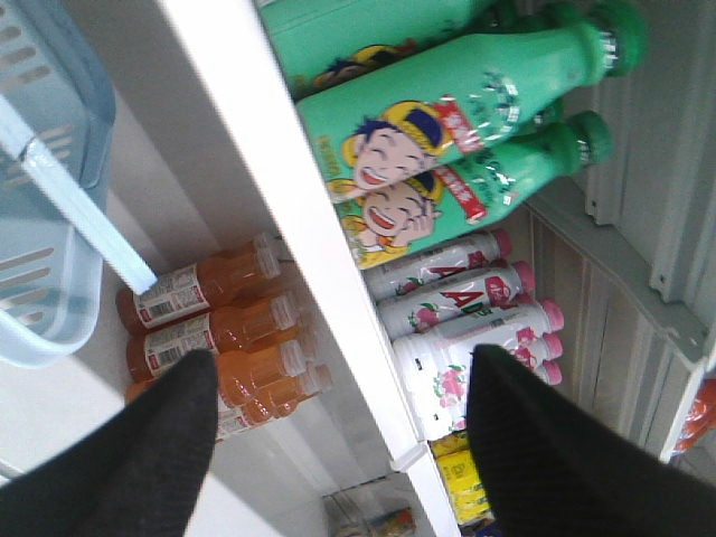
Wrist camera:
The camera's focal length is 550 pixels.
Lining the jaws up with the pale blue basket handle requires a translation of 13.7 cm left and 2.5 cm up.
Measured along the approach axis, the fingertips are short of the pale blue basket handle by 14.2 cm.
